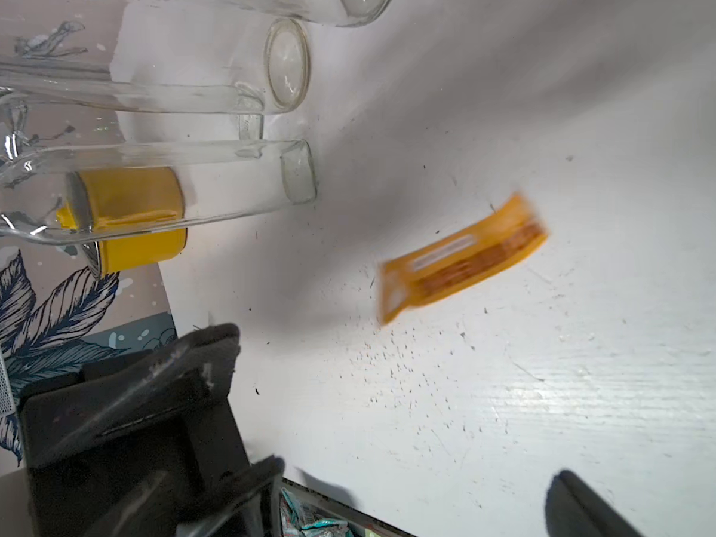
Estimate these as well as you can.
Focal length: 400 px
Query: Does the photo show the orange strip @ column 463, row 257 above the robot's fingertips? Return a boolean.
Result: True
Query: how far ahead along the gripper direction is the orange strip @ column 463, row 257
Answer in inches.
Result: 6.6 inches
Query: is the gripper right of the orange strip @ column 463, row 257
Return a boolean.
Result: False
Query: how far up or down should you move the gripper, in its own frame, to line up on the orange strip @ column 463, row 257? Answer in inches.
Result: Down by 0.9 inches
